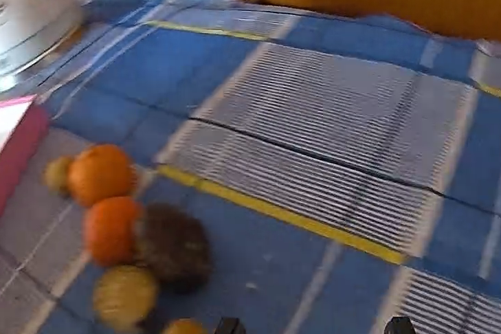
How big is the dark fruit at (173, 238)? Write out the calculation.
Actual size ≈ 4.3 cm
Edges: (172, 292), (174, 205)
Size in pixels = √((174 - 172)² + (292 - 205)²) = 87 px
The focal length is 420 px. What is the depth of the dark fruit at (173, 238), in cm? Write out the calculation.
Depth = focal length × actual size / size in pixels = 420 × 4.3 / 87 = 20.8 cm
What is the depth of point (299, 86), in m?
0.302
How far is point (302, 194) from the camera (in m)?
0.244
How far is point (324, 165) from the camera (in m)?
0.255
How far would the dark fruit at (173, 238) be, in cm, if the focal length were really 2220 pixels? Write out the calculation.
Depth = focal length × actual size / size in pixels = 2220 × 4.3 / 87 = 109.7 cm
